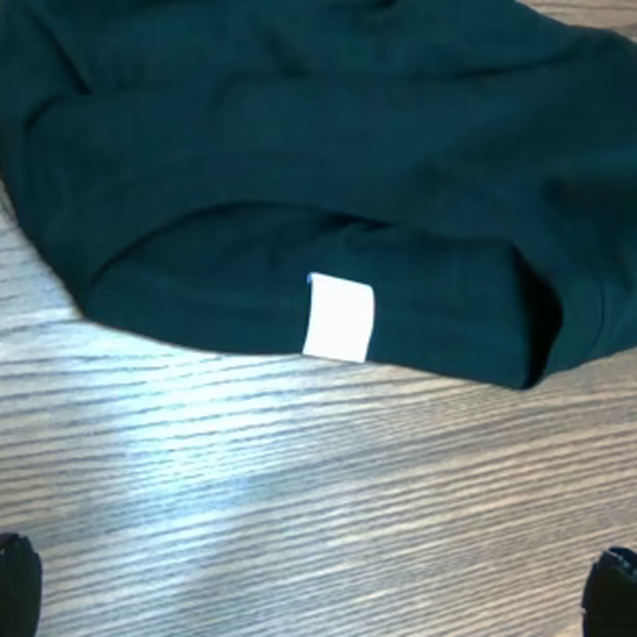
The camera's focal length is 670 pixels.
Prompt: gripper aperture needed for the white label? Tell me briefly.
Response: About 26 mm across.

